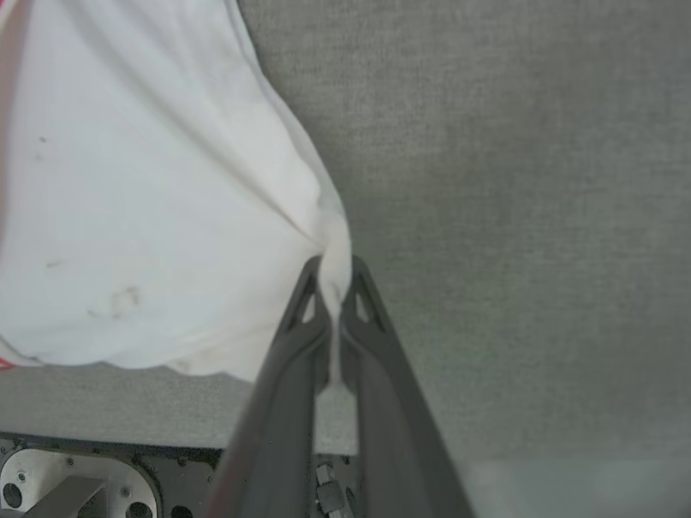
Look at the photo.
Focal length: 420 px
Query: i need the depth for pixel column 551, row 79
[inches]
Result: 4.9
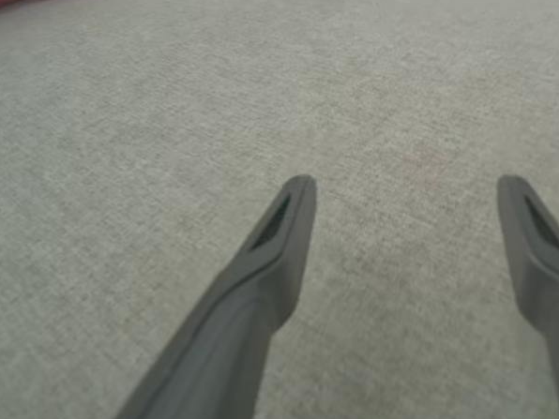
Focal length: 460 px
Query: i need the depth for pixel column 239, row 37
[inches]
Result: 9.9
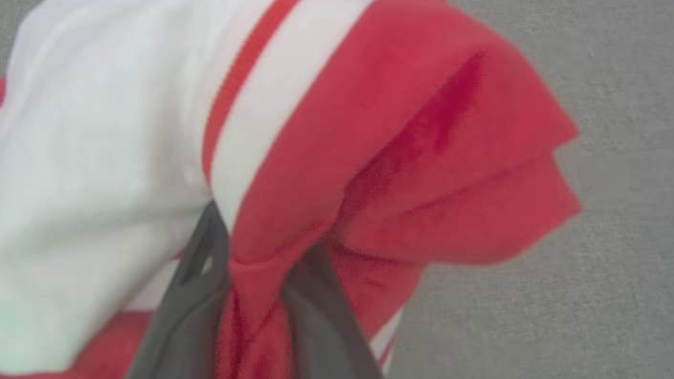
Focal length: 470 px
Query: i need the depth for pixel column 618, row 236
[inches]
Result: 9.8
